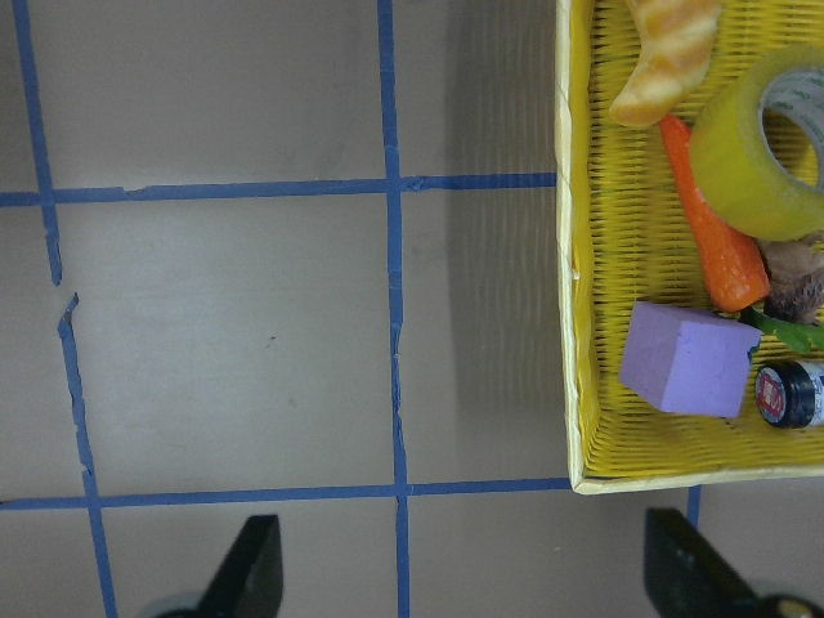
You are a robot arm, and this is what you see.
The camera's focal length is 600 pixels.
### How far is the tape near (748, 187) displaced sideways from the gripper fingers?
right: 18.2 centimeters

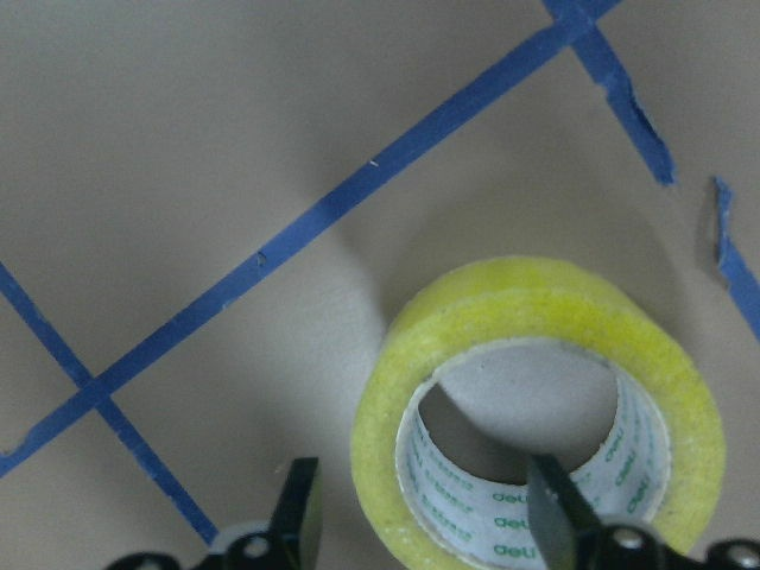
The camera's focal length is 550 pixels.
### How far is the tape near (513, 311) displaced sideways from the gripper fingers?
right: 2.4 centimeters

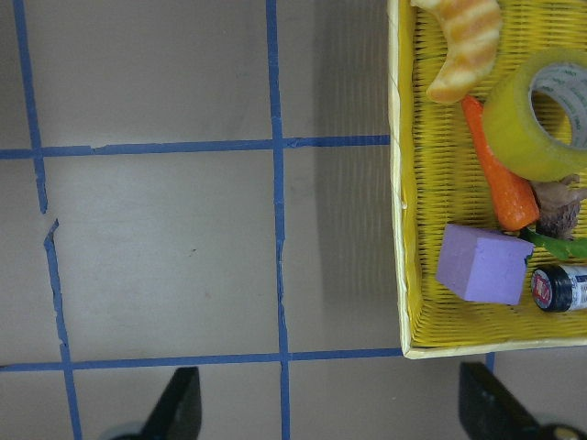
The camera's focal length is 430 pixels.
### How far is the tape near (555, 72) displaced sideways from the gripper fingers?
right: 21.9 centimeters

